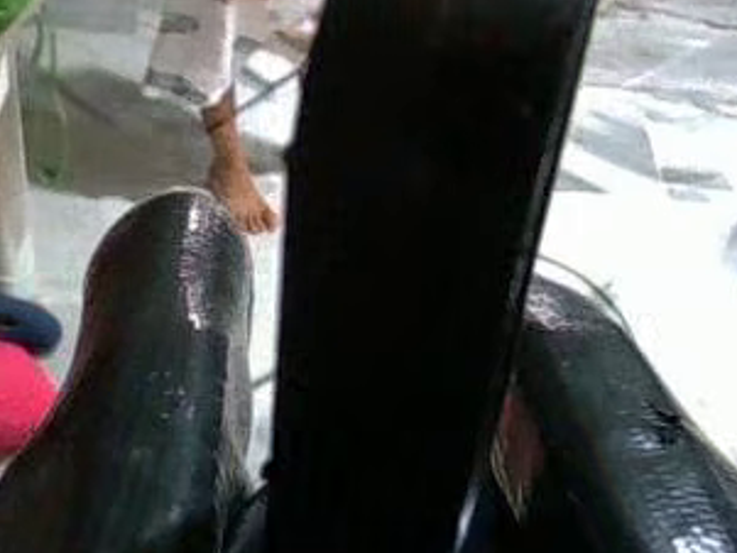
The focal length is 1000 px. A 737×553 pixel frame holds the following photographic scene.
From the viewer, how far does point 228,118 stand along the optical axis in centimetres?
137.9

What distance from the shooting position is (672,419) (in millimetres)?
68

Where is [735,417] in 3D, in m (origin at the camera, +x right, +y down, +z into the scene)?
(0.449, 0.172, 1.276)

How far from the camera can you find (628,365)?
0.071 meters

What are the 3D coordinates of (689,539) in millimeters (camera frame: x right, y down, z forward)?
(19, 15, 61)

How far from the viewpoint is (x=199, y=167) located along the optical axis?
1.493 meters

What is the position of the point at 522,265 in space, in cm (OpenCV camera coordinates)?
(0.9, -0.1, 6.1)

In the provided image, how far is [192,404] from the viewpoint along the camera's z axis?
0.214 ft

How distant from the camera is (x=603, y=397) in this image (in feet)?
0.223

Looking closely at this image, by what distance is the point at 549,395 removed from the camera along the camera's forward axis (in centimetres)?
6.9

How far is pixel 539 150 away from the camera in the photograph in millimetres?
61

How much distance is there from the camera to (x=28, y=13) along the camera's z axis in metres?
0.920
